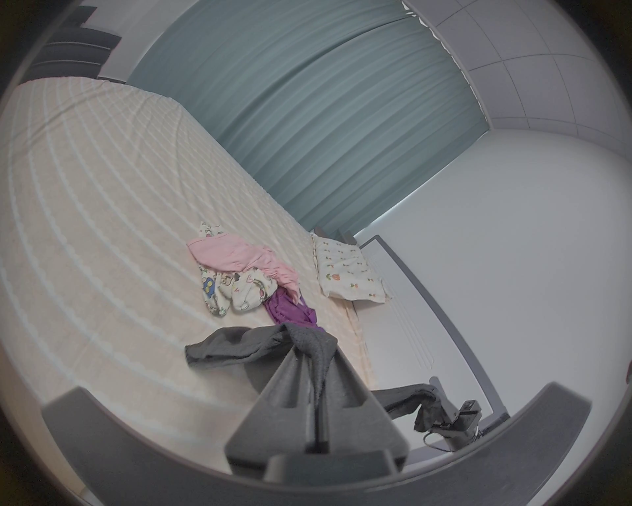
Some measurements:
Input: i need the depth for the spot at (391, 140)
In m, please.
Output: About 1.354 m.
Input: If I'm looking through this camera, how far away is the spot at (248, 179), in m?
Output: The spot at (248, 179) sits about 1.086 m away.
Input: What depth does the camera see the spot at (339, 224) at, in m?
Output: Maybe 1.792 m.
